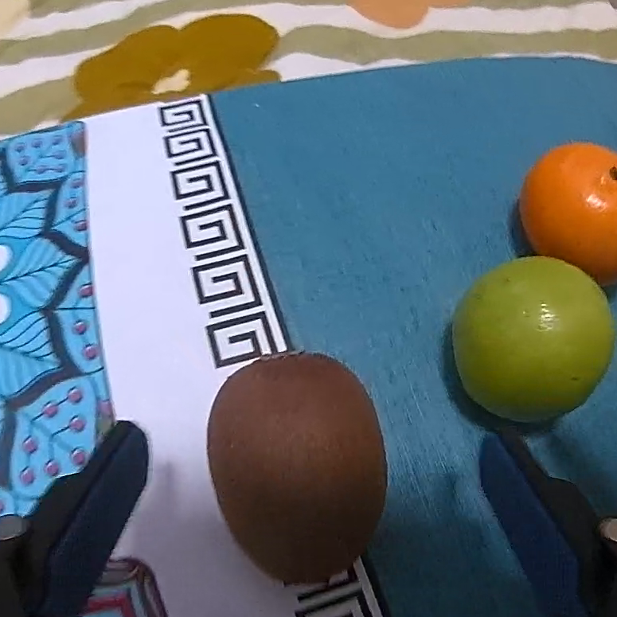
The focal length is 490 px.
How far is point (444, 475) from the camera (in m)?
0.149
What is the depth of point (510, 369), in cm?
12.9
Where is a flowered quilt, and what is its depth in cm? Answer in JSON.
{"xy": [166, 2], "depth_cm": 57.5}
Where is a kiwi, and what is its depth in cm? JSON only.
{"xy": [294, 430], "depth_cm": 11.9}
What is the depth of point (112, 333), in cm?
16.2
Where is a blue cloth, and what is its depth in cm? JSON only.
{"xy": [379, 185], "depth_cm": 20.5}
